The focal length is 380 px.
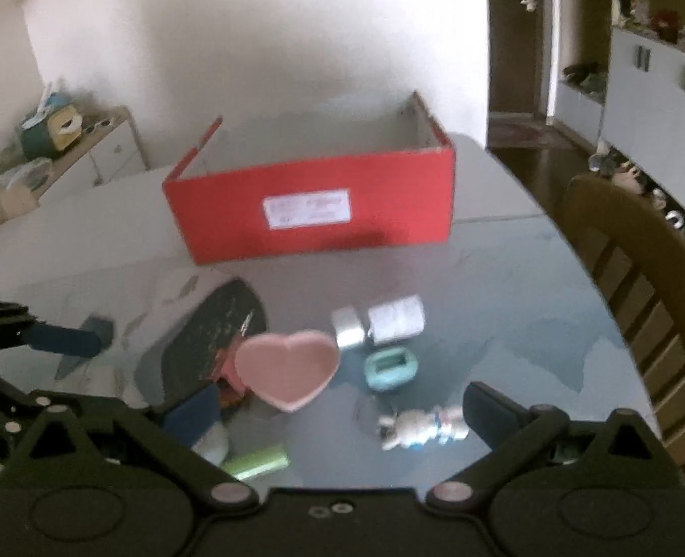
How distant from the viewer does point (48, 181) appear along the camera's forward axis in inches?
28.64

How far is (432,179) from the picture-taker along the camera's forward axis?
1.029 feet

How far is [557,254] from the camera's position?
0.335m

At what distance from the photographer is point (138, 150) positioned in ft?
3.768

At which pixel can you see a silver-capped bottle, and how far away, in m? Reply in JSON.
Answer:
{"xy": [379, 327], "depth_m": 0.258}

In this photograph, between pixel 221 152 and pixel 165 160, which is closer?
pixel 221 152

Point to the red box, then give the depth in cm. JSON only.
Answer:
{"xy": [311, 215], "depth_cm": 34.3}

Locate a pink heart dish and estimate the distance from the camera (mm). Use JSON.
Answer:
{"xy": [287, 367], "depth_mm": 248}

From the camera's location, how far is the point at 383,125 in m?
0.477

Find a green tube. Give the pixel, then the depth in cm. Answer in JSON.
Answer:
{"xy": [257, 462], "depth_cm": 20.9}

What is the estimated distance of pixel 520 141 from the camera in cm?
221.8

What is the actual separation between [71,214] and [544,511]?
0.783 meters

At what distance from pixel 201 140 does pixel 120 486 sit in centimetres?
43.1

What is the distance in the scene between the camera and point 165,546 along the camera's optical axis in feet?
0.135

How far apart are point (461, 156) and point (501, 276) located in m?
0.261

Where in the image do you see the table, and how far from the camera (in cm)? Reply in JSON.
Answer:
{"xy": [528, 275], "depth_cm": 31.8}

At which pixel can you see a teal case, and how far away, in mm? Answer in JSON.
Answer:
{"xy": [390, 367], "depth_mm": 249}

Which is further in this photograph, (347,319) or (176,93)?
(176,93)

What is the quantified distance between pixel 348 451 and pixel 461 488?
0.179 m

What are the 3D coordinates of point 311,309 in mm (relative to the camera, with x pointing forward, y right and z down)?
(321, -26, 27)

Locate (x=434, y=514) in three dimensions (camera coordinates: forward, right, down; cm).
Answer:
(5.3, 1.6, 4.0)

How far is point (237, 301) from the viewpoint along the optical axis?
0.340 metres

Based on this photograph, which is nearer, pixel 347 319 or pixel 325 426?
pixel 325 426
